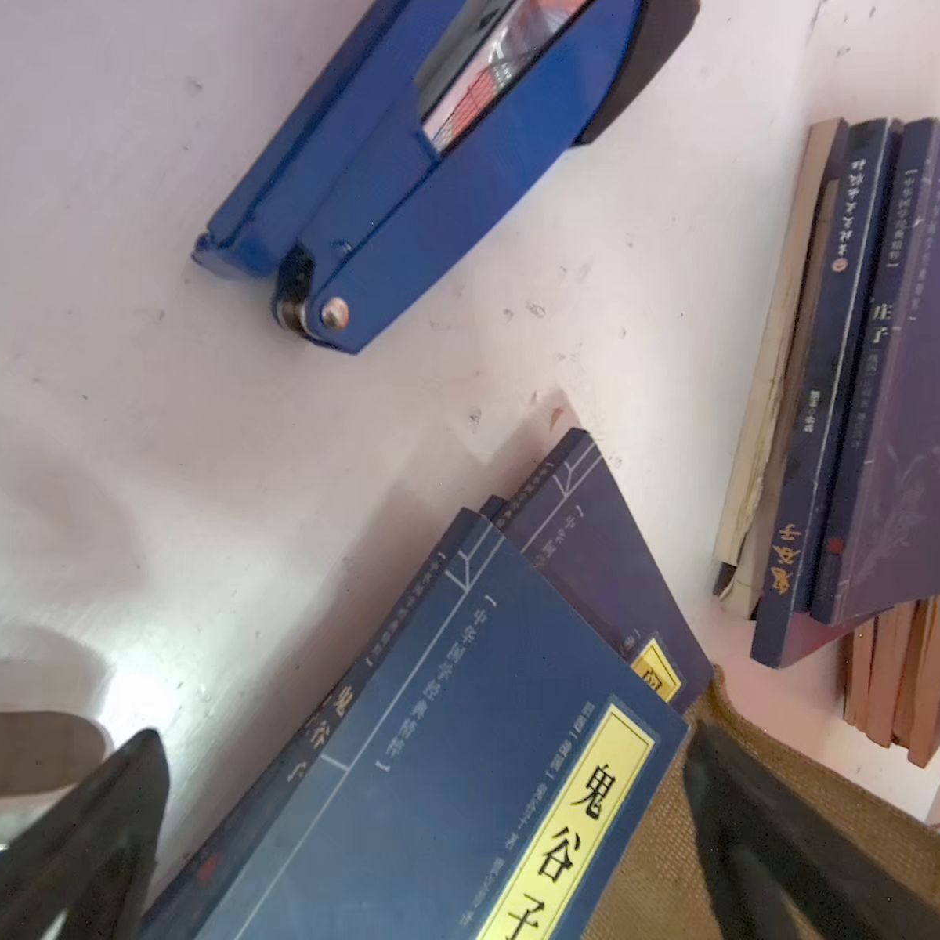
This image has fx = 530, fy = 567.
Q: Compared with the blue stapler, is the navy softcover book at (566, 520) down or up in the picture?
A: down
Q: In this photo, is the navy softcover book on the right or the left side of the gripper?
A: right
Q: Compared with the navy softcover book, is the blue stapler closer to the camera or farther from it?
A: closer
